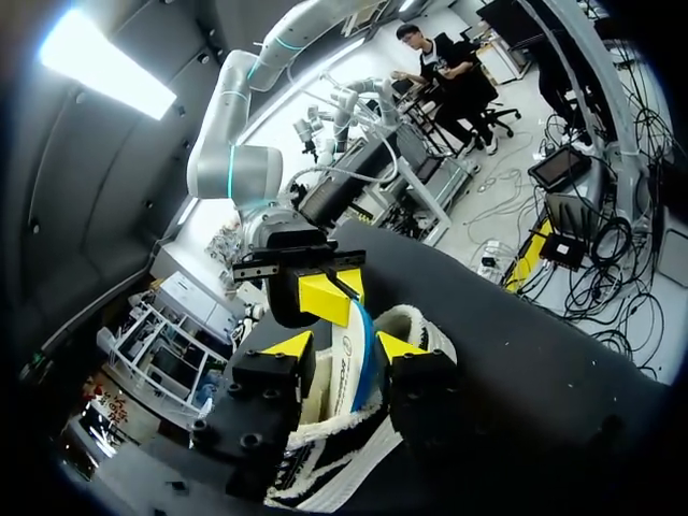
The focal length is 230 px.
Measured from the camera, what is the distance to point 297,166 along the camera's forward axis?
408.9cm

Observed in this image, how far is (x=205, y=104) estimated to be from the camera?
273.4 cm

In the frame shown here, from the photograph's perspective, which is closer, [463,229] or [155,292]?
[463,229]

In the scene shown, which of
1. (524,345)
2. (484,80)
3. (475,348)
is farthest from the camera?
(484,80)

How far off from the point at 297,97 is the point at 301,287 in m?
5.160

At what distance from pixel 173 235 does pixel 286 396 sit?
5.585 metres

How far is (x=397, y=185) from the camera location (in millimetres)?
1972

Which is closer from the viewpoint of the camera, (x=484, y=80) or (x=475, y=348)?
(x=475, y=348)

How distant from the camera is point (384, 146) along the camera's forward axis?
3.883 feet

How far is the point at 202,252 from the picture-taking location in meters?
4.397

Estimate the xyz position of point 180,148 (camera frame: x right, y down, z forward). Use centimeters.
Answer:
(-304.5, -190.6, 301.4)

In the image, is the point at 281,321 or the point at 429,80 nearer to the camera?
the point at 281,321

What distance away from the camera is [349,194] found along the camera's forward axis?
4.042 ft

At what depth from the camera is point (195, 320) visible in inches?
122.67

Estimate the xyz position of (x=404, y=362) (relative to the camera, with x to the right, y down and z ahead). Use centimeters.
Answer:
(2.3, 4.3, 8.0)

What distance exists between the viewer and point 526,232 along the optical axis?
91.3cm

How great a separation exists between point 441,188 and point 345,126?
81.1 centimetres

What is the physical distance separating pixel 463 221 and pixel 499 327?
145.8 cm

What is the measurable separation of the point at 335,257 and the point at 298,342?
0.445ft

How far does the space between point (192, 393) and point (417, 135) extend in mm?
3775

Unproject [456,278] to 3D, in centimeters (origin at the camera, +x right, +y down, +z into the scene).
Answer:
(10.3, 2.5, 19.6)

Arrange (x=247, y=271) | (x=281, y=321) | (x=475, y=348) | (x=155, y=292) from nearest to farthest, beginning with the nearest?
(x=475, y=348), (x=247, y=271), (x=281, y=321), (x=155, y=292)

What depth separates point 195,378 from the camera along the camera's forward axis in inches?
87.66
